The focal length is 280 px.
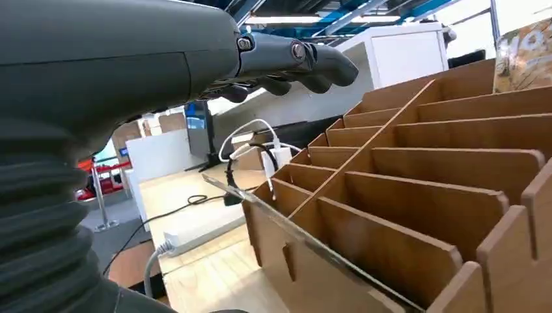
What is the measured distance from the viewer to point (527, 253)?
0.280 ft

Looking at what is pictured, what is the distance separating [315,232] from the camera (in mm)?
168

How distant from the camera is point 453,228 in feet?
0.364

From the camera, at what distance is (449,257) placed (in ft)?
0.290

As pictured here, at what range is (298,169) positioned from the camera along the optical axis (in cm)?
22.9

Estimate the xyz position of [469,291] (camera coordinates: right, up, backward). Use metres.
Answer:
(0.052, -0.037, -0.076)

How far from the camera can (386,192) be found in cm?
14.1

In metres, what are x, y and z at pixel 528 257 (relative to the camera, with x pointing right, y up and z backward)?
(0.077, -0.031, -0.086)

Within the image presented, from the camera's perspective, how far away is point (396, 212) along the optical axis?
0.453ft

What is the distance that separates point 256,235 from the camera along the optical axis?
24.5 centimetres

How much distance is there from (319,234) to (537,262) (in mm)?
101

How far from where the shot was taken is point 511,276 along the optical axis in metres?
0.083

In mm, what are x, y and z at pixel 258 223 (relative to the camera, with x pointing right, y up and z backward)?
(-18, -54, -228)
